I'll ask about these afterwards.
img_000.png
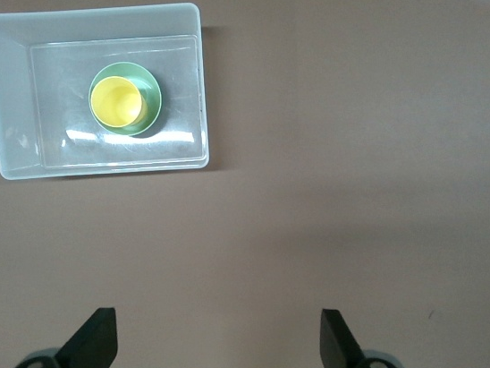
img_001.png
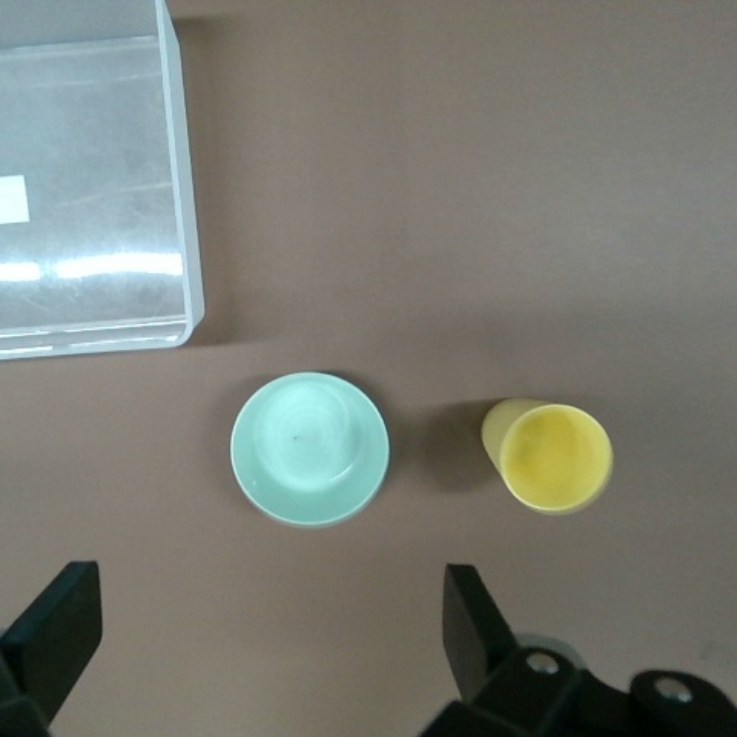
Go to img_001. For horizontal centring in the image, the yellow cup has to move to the left.
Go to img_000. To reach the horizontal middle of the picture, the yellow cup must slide right.
